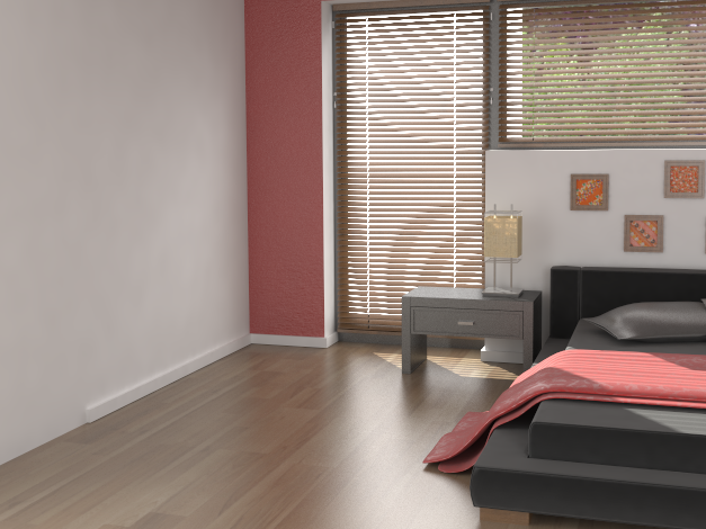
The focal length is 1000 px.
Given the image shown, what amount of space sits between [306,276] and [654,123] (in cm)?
221

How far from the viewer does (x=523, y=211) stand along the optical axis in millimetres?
5612

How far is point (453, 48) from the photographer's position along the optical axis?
19.5ft

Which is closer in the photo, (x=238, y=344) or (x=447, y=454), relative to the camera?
(x=447, y=454)

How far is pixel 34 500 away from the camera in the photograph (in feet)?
11.6

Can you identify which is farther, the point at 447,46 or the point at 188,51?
the point at 447,46

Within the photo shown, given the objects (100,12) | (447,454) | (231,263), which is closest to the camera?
(447,454)

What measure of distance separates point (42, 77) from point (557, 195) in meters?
2.86

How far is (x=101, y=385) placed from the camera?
462 cm

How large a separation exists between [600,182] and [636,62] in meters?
0.74

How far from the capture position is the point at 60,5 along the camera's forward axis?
4183mm

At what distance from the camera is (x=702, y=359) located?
420cm

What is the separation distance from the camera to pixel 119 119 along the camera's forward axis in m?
4.69

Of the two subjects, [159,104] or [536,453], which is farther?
[159,104]

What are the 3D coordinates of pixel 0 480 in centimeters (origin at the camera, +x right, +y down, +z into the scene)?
(-133, 81, 374)

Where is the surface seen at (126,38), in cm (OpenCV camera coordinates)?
(-109, -108, 472)

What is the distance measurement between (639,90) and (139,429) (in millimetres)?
3334

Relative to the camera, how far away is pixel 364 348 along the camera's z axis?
6134mm

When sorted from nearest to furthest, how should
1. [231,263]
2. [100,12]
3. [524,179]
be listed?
[100,12] < [524,179] < [231,263]

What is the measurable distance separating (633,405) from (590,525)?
0.50 m

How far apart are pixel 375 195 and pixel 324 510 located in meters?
3.05

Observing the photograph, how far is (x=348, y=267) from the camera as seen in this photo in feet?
20.5

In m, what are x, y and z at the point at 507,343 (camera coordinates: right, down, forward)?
(0.87, 0.45, 5.73)
